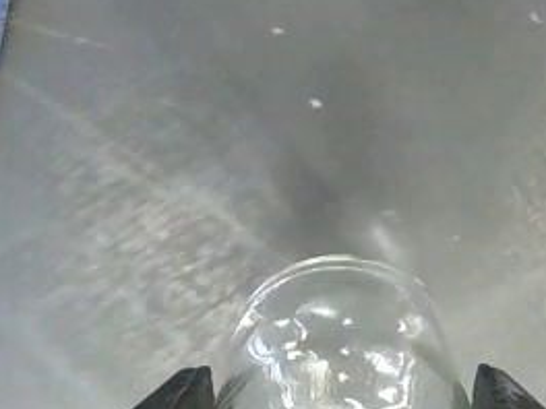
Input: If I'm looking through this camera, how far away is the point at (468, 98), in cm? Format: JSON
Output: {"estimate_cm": 16.8}
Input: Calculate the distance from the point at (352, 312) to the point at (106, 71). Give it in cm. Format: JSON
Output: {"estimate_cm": 7.8}
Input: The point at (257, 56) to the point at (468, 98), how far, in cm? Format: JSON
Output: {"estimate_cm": 4.4}
